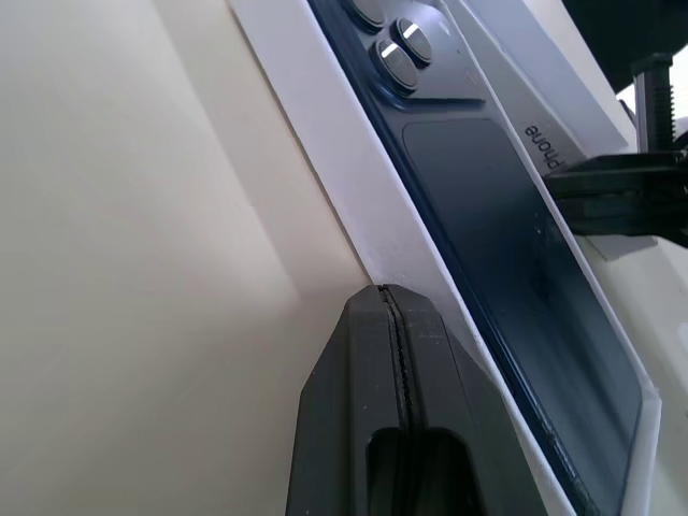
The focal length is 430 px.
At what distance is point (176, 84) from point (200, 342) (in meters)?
0.07

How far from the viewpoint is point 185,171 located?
0.318ft

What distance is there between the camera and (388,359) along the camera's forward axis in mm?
67

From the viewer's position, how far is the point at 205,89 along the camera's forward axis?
111 mm

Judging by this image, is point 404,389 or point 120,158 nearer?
point 404,389

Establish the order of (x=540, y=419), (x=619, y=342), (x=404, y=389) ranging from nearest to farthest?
(x=404, y=389), (x=540, y=419), (x=619, y=342)

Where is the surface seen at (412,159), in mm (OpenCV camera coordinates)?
(16, -23, 98)

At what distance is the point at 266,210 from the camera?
10.5 cm

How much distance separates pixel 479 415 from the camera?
6.1cm

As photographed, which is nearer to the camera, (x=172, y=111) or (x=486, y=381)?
(x=486, y=381)

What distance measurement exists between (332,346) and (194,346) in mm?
29

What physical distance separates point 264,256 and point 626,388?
12.1cm

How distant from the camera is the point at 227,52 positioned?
120mm

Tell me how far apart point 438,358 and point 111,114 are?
8.6 cm

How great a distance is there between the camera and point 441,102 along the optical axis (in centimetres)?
11.9

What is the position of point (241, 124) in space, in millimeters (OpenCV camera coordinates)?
(-28, -36, 113)

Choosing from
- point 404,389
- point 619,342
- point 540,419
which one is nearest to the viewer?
point 404,389

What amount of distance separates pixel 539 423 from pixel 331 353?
50mm

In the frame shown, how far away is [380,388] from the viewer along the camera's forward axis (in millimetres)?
62

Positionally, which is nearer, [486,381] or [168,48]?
[486,381]

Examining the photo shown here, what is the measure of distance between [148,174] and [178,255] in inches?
0.78

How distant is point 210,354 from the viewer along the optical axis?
8.3 centimetres

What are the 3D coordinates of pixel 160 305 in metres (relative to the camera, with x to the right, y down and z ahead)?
(-0.036, 0.009, 0.082)
